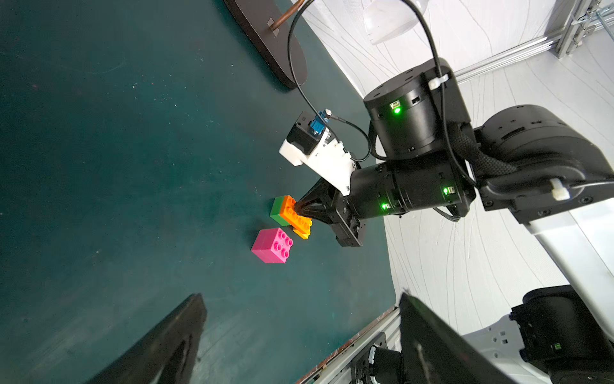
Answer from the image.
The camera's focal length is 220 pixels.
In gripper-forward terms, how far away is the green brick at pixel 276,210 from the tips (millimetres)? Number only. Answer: 203
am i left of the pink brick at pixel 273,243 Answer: no
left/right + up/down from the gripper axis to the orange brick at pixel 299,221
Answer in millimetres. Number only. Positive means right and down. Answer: (-7, 98)
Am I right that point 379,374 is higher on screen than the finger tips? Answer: no
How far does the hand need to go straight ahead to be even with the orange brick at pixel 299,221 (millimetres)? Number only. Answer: 196
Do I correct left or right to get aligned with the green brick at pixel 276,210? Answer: left
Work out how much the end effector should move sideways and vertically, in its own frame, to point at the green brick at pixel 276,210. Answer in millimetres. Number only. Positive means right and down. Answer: (-41, 84)
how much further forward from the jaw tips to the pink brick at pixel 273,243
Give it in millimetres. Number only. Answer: 144
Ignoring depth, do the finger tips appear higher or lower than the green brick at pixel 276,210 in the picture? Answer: lower
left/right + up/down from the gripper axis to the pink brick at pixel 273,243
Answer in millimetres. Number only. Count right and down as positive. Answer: (-38, 91)
